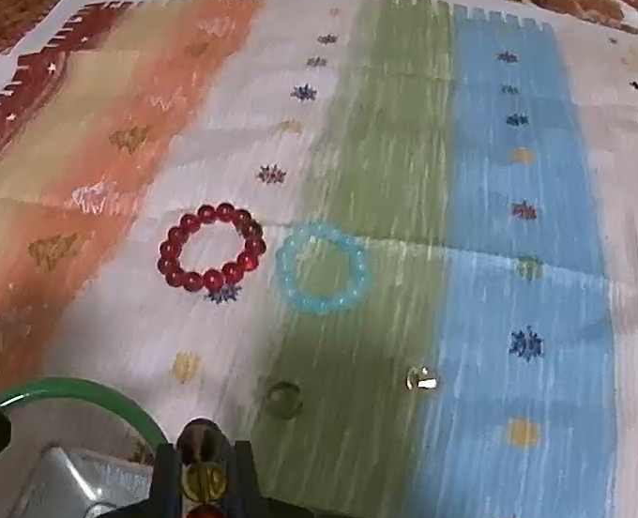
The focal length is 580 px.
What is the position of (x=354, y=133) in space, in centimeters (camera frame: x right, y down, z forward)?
(3.1, -10.3, 46.7)

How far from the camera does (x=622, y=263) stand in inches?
14.51

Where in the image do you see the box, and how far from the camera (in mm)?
(57, 497), 216 mm

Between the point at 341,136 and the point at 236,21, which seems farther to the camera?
the point at 236,21

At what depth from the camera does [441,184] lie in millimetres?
425

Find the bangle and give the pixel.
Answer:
[95, 389]

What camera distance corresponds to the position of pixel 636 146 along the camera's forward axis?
457 millimetres

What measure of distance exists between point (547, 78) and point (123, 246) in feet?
1.418

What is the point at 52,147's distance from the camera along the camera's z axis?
476mm

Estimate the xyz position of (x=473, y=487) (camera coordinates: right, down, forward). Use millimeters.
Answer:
(82, 112, 269)

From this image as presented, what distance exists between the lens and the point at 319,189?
424 mm

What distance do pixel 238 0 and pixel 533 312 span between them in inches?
20.67

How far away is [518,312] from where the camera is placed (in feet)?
1.125

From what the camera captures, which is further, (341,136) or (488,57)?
(488,57)

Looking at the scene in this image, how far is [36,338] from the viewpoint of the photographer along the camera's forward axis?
33.0 cm

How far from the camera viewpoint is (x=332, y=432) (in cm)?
29.4

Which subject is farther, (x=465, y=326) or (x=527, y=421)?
(x=465, y=326)

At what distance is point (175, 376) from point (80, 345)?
6.7 centimetres

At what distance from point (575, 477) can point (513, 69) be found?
0.406 m
